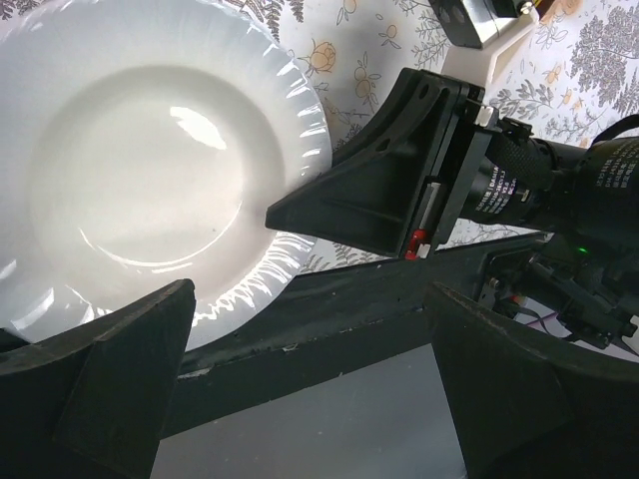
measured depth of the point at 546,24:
35 centimeters
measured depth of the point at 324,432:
41 centimeters
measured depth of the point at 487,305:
49 centimeters
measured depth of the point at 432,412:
54 centimeters
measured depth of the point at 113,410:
9 centimeters
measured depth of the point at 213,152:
23 centimeters
